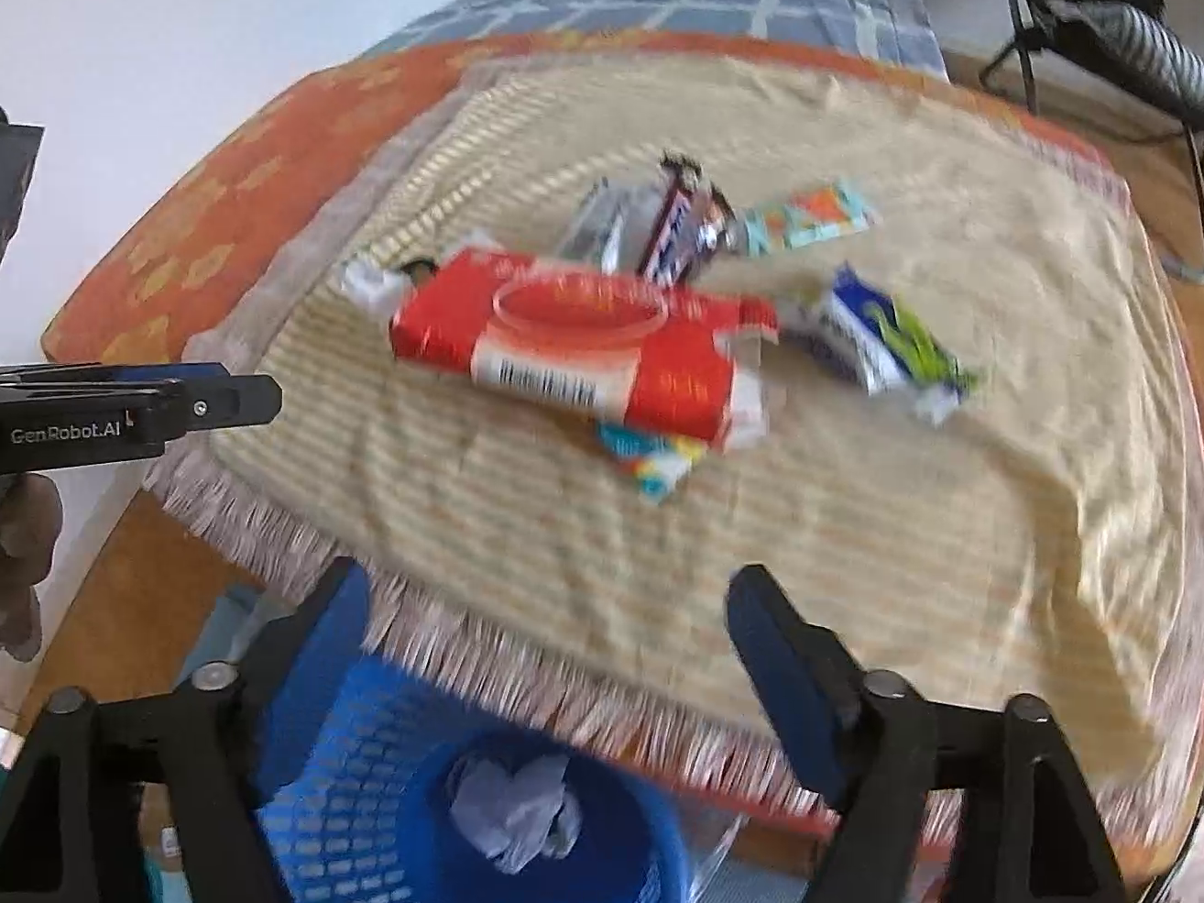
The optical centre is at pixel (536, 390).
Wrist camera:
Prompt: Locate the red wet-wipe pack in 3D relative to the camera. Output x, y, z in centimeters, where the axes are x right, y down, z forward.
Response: (1.6, -2.4, 21.2)

